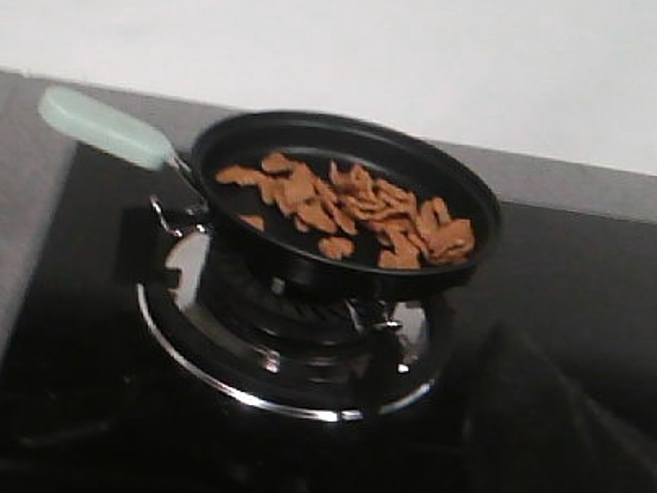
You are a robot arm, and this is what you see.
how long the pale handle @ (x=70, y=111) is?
Somewhere around 0.066 m.
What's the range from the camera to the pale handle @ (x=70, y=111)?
Looks like 0.360 m.
